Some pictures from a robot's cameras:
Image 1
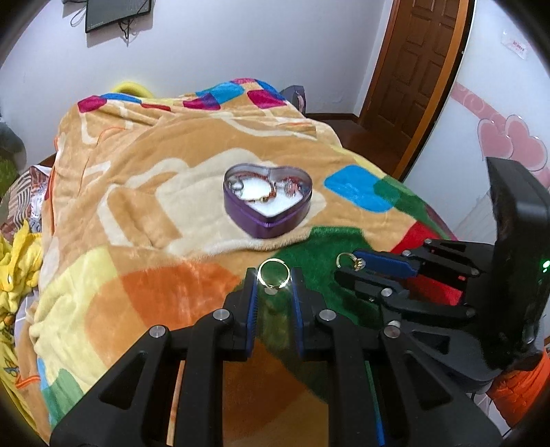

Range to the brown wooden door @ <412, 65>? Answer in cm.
112.3

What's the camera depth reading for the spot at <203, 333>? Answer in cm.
6.6

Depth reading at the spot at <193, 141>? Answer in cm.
28.5

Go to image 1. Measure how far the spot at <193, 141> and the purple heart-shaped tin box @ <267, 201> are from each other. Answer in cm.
16.4

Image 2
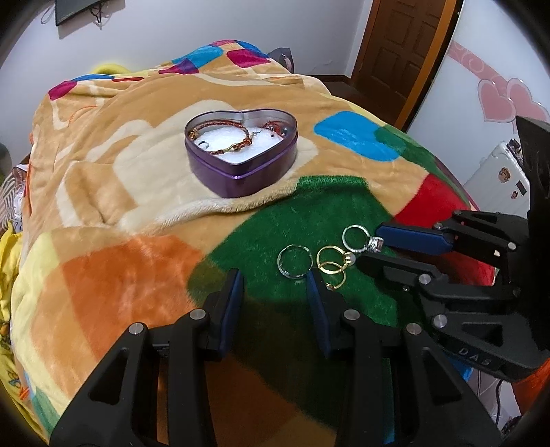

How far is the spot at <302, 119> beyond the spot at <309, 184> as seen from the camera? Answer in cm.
7.9

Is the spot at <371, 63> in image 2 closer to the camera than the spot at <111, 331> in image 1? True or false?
False

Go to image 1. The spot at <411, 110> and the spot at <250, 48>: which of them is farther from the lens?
spot at <411, 110>

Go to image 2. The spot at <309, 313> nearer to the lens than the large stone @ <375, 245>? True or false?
True

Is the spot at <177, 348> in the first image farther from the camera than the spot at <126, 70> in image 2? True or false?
False

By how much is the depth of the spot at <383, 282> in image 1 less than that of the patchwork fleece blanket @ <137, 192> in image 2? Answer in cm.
2.5

